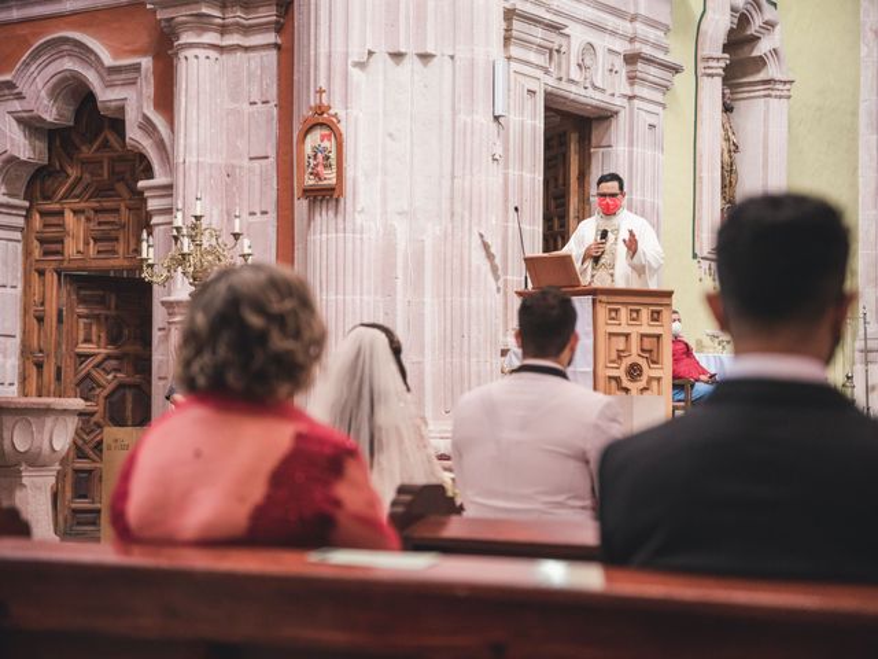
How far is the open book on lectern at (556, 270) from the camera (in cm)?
972.7
